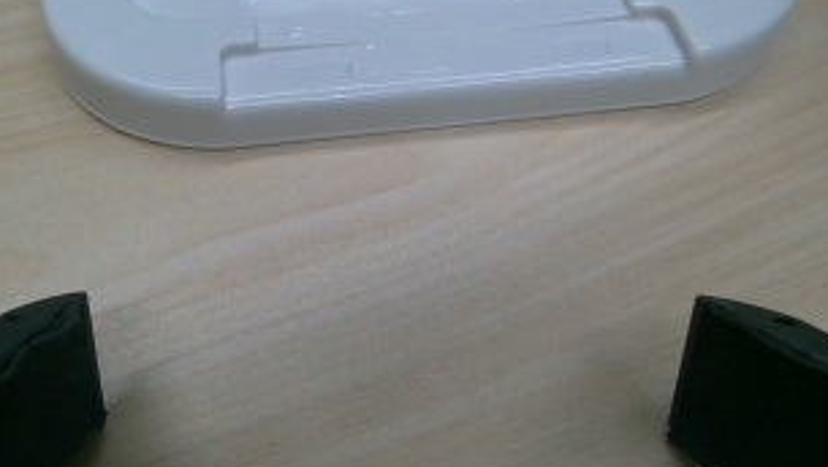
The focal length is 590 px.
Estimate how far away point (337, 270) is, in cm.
10.9
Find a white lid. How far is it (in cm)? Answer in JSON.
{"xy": [221, 52], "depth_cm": 11.6}
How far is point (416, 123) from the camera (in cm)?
12.0
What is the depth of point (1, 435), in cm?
6.5
